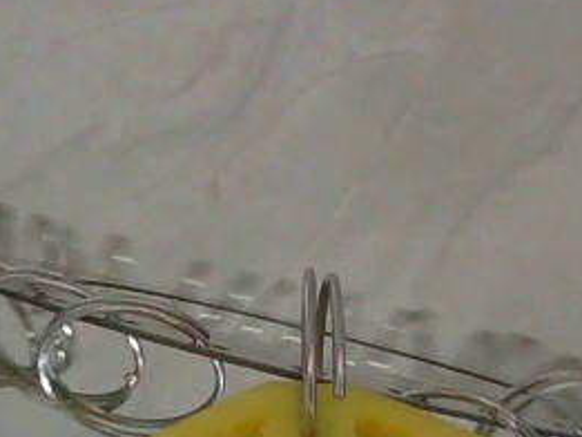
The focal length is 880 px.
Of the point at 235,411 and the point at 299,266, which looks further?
the point at 299,266

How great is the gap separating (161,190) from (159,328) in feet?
0.194

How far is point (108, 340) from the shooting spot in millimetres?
355

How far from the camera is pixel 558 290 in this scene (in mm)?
328

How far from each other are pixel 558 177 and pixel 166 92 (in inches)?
6.64

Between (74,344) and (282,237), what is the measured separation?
3.66 inches

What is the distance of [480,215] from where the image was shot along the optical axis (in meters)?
0.340

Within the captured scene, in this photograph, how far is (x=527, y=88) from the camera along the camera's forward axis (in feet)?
1.126

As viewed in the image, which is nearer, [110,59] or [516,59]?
[516,59]

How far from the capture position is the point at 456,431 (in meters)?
0.082

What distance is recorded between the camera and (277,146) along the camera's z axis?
0.365m

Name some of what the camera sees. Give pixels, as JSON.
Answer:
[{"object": "keyring", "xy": [121, 348]}]

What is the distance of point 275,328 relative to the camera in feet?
1.157

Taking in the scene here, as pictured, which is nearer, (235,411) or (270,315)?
(235,411)

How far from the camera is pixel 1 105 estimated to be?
0.401m

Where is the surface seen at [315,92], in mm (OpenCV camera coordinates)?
(10, -53, 365)

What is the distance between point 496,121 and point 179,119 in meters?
0.134

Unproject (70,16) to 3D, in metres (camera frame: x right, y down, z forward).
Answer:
(-0.103, -0.094, 0.401)
